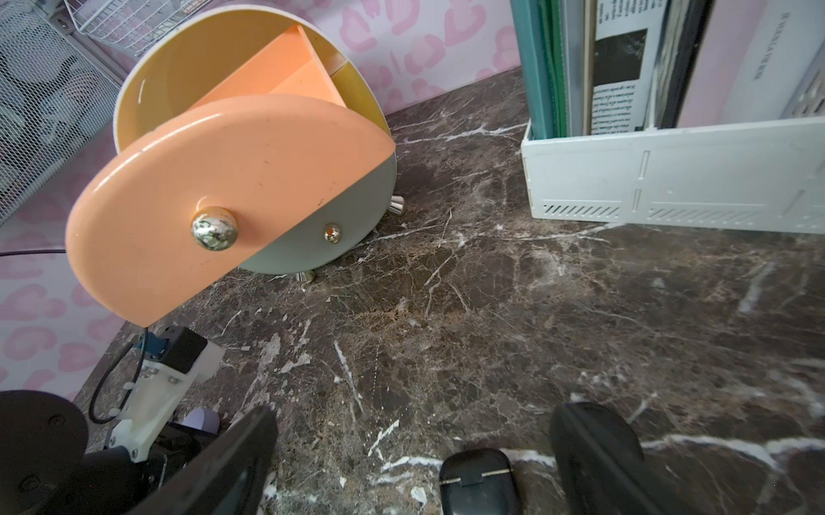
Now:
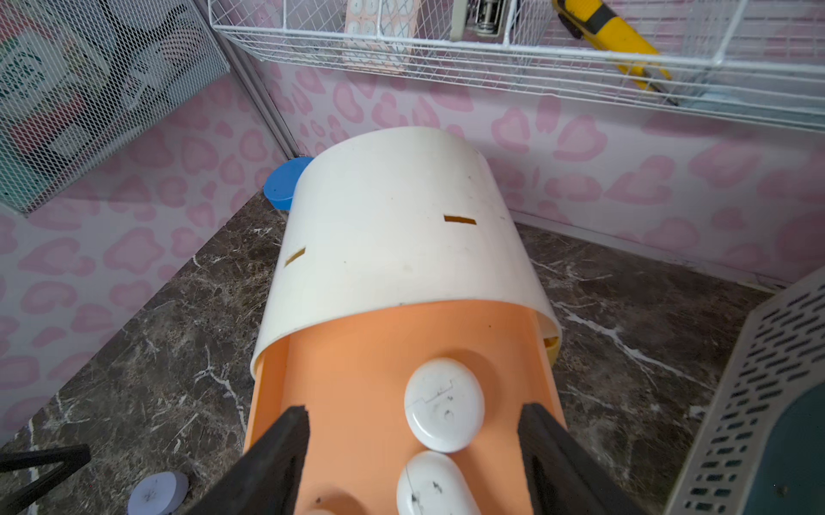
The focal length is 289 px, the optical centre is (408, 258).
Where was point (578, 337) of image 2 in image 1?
[455, 147]
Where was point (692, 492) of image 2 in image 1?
hidden
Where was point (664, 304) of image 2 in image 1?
[514, 91]
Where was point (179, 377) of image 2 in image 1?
hidden
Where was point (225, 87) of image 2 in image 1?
hidden
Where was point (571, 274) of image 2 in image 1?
[444, 115]
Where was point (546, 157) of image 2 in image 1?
[390, 38]
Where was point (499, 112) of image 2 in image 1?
[338, 20]
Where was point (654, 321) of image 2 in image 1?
[509, 105]
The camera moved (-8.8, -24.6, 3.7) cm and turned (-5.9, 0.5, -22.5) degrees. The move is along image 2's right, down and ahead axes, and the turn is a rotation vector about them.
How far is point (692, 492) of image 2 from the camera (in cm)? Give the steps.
Same point in image 1: hidden, so can't triangulate
Depth ≈ 25.1 cm
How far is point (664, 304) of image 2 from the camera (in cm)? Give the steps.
Same point in image 1: (514, 91)
Lens distortion: small, but non-square pixels can throw off triangulation
Depth ≈ 36.2 cm
